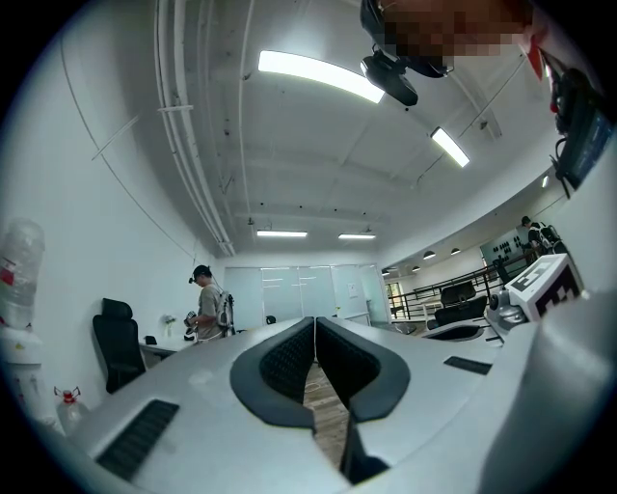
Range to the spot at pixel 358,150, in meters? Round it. 2.54 m
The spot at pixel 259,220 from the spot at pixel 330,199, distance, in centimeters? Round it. 207 cm
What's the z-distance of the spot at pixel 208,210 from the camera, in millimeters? 2180 mm
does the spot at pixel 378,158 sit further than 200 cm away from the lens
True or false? True
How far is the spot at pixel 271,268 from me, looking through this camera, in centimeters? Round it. 427 cm
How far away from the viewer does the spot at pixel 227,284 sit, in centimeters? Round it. 366 cm
